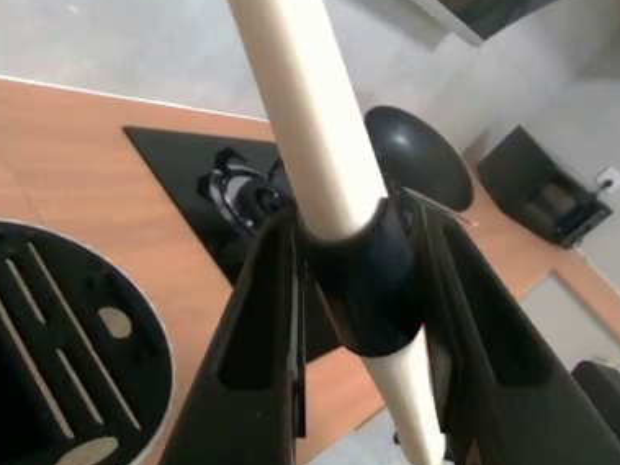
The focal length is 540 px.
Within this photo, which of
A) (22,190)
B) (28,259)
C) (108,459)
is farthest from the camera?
(22,190)

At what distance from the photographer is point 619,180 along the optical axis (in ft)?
5.74

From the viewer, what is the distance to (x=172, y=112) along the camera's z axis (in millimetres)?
932

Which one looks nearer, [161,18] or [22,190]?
[22,190]

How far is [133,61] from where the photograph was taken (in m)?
0.81

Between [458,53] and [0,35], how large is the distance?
0.98 m

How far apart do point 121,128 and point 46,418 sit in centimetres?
65.7

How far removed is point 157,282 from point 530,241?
1.26m

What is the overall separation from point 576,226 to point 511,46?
23.58 inches

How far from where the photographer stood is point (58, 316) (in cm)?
24.6

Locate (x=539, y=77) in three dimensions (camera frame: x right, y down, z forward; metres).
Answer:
(0.731, -0.494, 1.684)

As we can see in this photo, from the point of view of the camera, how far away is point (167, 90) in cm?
90.6

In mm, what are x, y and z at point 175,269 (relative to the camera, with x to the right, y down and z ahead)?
(-166, 46, 656)

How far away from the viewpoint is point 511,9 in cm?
97.0

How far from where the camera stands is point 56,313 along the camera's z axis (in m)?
0.25

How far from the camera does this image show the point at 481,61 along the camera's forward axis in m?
1.38

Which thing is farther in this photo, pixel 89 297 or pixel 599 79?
pixel 599 79
